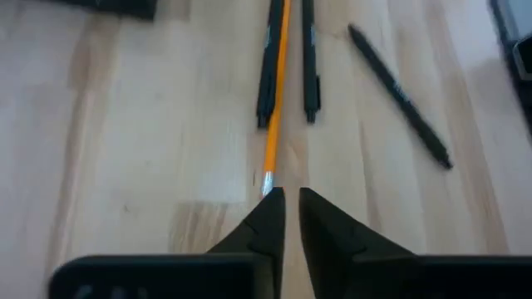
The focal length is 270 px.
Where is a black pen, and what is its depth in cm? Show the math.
Position in the image: (435, 145)
Edge pixels: (348, 26), (450, 168)
Span in pixels = √((450 - 348)² + (168 - 26)²) = 175 px
Actual span ≈ 14.4 cm
Depth = focal length × actual span / span in pixels = 270 × 14.4 / 175 = 22.2 cm
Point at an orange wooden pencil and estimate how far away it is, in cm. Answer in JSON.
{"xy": [270, 156], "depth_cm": 17.8}
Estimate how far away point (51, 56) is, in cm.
16.2
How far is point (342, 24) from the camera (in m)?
0.23
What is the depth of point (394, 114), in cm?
22.1
